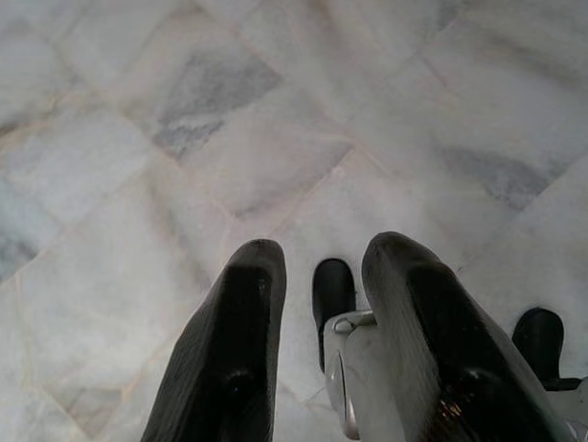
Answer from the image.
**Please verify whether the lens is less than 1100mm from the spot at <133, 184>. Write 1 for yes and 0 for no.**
1

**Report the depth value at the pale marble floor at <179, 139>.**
723mm

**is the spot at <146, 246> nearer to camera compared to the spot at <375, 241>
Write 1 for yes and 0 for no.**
0

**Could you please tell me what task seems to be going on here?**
No clear task is under way; the gripper is simply pointed toward the floor.

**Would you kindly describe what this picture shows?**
Two dark gripper fingers extend over a pale, marble-like tiled floor, with two rounded black pieces and a silvery metallic part visible near the bottom.

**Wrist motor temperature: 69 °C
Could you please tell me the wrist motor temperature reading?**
It is 69 °C.

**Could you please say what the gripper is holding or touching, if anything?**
The gripper does not appear to be holding anything, as the gap between its fingertips is empty.

